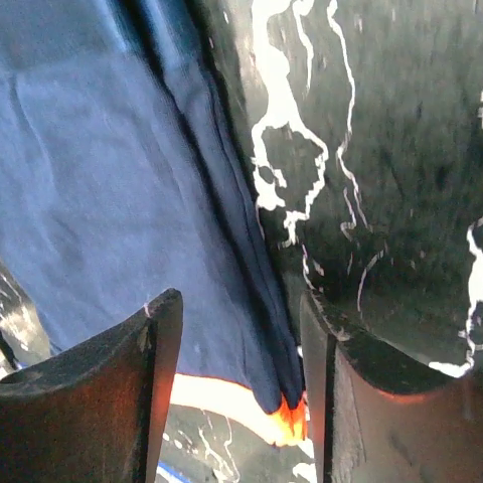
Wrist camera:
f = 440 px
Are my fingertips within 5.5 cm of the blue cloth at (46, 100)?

No

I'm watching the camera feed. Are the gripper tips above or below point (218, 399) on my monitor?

Above

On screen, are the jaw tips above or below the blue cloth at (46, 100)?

Below

